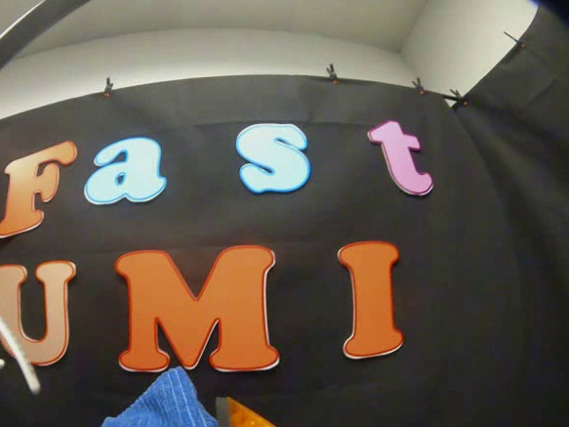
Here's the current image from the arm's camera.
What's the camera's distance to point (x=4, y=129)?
approximately 863 mm
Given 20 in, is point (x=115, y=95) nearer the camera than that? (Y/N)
N
